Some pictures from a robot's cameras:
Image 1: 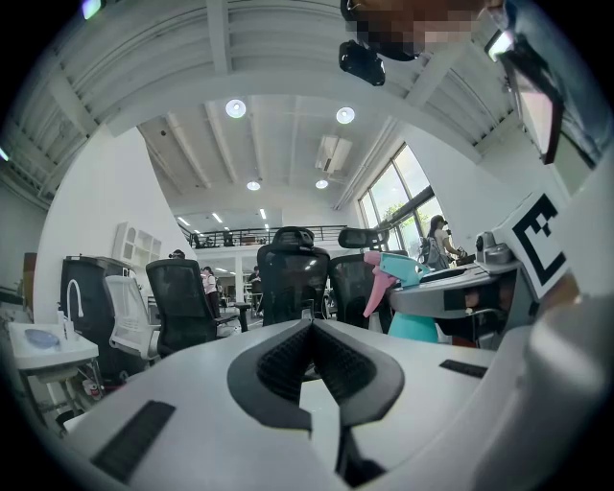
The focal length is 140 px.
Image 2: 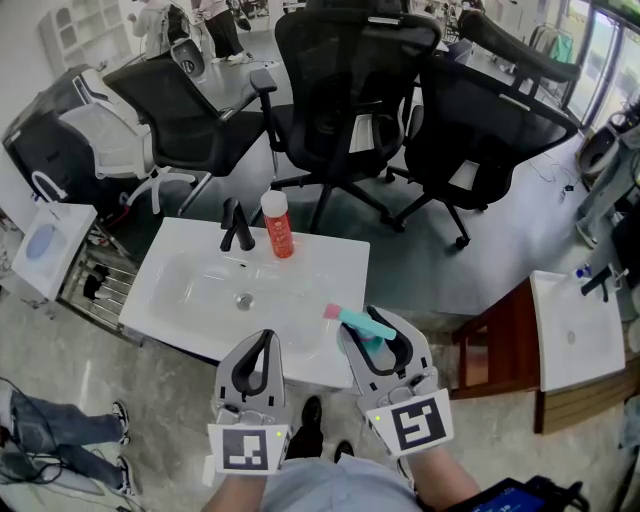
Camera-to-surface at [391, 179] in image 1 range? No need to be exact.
13 feet
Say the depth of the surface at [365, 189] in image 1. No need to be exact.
16 feet
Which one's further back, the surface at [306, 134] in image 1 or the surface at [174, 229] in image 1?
the surface at [306, 134] in image 1
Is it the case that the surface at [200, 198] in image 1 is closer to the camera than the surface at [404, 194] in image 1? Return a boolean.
false
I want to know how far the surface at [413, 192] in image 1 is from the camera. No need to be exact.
11 feet
